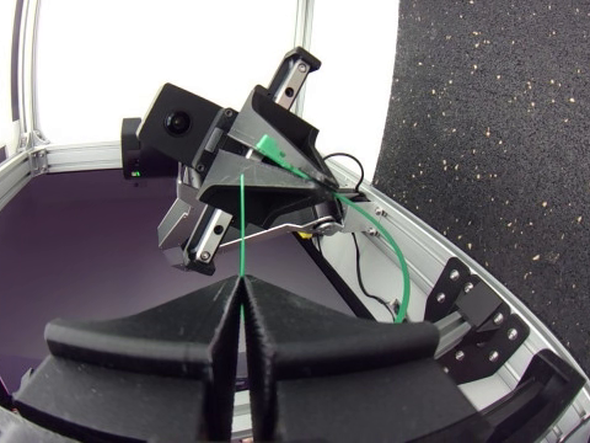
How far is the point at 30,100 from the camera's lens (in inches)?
16.16

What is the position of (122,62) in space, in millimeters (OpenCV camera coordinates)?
(-417, -404, 518)

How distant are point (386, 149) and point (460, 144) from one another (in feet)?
0.511

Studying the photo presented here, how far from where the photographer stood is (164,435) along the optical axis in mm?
24

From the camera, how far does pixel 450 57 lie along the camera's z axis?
0.306 m

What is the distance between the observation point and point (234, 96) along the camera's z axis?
696mm

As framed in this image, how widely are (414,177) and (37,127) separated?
0.886m

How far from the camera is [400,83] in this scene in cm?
40.9

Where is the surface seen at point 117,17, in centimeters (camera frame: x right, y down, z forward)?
(-41.7, -51.3, 45.1)

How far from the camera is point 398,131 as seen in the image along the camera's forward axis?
1.426 ft

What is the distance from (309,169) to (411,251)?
359mm

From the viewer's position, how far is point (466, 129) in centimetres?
31.6

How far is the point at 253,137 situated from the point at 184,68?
2.109ft

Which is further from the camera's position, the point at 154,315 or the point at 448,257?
the point at 448,257

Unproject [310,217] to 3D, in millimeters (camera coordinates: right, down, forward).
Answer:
(26, -7, 469)

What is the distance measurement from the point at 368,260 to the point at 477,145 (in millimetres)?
315

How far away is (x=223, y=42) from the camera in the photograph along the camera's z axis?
608mm

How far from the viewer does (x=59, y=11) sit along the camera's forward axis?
35.6cm

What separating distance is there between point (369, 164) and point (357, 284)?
0.826 feet

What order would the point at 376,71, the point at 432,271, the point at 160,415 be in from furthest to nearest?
the point at 376,71
the point at 432,271
the point at 160,415

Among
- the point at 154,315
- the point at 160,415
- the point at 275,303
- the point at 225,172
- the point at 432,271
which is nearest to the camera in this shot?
the point at 160,415

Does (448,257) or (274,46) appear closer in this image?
(448,257)

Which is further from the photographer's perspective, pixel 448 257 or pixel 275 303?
pixel 448 257
